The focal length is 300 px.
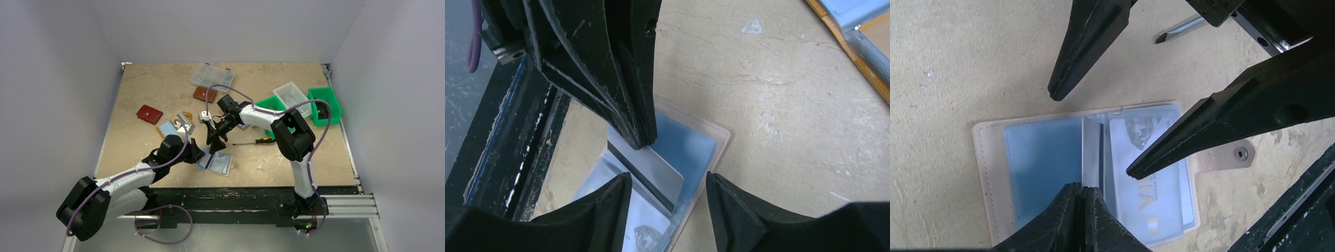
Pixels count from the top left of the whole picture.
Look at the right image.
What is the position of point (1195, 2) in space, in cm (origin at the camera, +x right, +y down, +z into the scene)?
(3.8, -5.7, 14.4)

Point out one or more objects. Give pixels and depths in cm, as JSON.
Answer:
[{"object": "open card holder", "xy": [1042, 168], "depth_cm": 17.9}, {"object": "credit card", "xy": [1147, 189], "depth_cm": 21.0}]

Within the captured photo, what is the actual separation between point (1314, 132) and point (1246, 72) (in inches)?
12.75

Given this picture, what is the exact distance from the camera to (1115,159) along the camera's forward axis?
0.656ft

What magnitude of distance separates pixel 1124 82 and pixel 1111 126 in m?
0.039

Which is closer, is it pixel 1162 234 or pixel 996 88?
pixel 996 88

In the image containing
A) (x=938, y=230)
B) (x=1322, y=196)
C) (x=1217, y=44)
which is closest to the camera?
(x=938, y=230)

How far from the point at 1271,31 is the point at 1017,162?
143 millimetres

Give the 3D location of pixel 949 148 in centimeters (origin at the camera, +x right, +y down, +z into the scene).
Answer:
(-8.7, 1.2, 15.5)

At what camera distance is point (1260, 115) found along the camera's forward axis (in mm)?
99

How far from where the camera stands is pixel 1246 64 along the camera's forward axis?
307 mm

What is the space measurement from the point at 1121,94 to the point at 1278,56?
130 mm

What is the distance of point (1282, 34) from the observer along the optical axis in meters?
0.132

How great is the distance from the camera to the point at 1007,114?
0.570 feet

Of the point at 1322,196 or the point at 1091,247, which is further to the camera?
the point at 1322,196

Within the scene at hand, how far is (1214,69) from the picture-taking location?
0.913 ft

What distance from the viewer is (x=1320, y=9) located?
92mm

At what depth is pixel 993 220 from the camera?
6.43 inches
